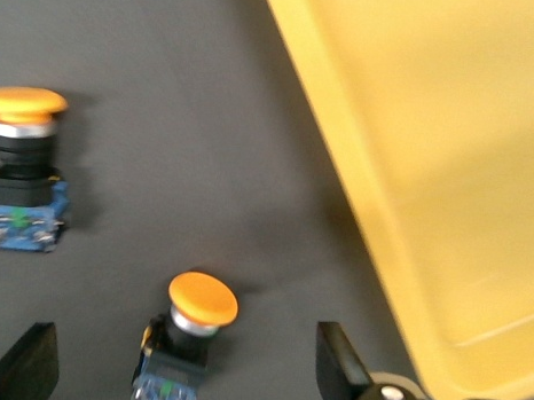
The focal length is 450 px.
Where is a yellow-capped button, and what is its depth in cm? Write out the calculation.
Location: (205, 300)
Edges: (172, 282), (235, 317)
Size in the image = sqrt((235 - 172)^2 + (317 - 282)^2) = 72 px
True size ≈ 3.8 cm
Distance = focal length * true size / size in the image = 450 * 3.8 / 72 = 23.8 cm
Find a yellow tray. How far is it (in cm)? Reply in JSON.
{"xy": [424, 14], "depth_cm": 21.6}
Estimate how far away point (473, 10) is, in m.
0.216
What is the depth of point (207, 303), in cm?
23.0
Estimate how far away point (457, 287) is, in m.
0.258
